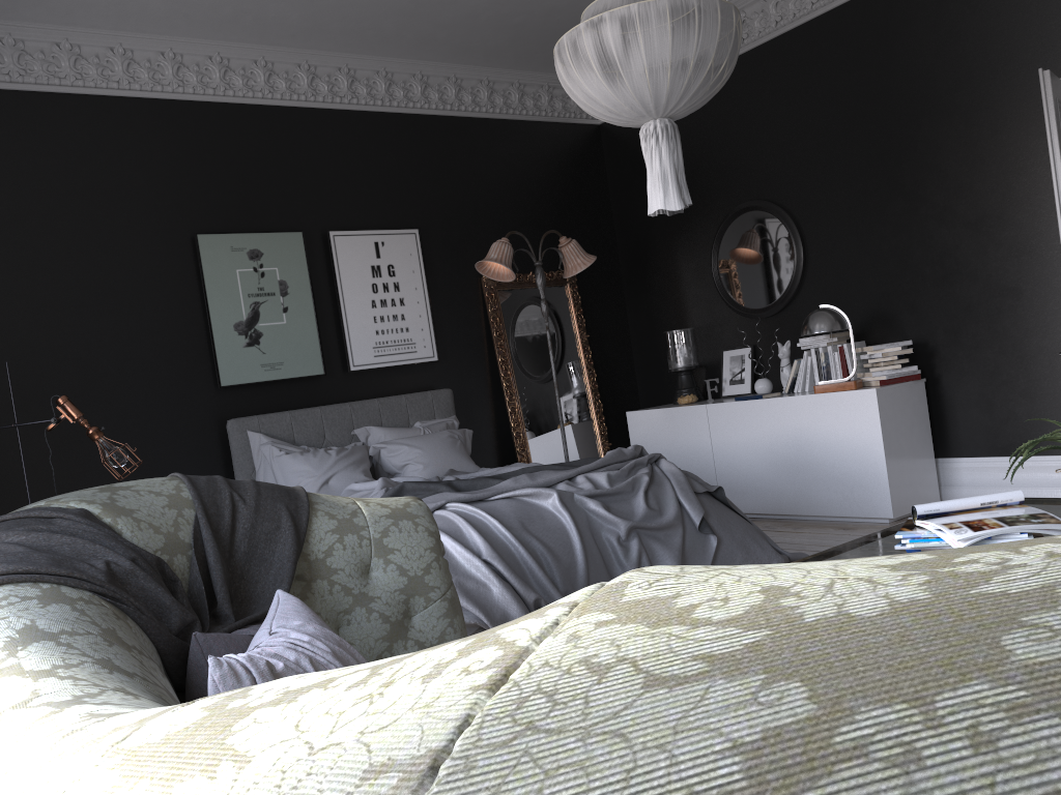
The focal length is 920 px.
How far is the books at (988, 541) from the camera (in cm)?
262.0
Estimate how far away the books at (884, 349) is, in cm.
620.6
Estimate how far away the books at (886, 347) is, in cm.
618.8
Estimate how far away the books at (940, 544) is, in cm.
263.7
